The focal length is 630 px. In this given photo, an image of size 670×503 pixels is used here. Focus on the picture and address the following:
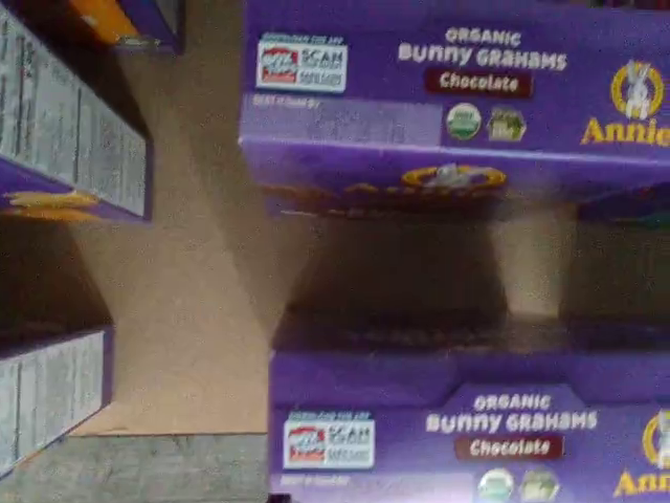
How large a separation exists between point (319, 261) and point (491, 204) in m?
0.13

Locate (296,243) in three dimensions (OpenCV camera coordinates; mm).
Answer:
(-28, -12, 377)

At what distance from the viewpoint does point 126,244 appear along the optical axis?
0.37m

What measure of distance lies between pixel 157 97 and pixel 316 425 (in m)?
0.26

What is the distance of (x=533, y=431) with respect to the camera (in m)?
0.18

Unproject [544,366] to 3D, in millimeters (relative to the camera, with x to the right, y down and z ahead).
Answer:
(57, 29, 180)

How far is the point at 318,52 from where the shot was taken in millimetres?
175

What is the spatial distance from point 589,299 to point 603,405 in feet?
0.75

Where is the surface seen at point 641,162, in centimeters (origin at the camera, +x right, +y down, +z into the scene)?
(8.6, -2.9, 18.5)

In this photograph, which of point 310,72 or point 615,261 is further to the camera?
point 615,261

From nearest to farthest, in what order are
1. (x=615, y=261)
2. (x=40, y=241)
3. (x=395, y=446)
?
(x=395, y=446) → (x=40, y=241) → (x=615, y=261)

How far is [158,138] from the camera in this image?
0.37 meters

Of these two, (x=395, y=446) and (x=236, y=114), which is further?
(x=236, y=114)

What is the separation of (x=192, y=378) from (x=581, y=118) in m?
0.27

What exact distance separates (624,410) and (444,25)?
4.69 inches

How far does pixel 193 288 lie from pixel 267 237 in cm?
5.3

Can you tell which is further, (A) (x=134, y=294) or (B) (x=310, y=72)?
(A) (x=134, y=294)

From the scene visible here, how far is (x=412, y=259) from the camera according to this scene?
0.38 metres

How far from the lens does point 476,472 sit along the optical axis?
0.578 ft

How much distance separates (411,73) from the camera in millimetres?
177

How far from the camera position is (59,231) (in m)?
0.37

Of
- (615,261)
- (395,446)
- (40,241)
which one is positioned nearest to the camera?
(395,446)

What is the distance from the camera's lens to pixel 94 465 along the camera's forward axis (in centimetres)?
43.3
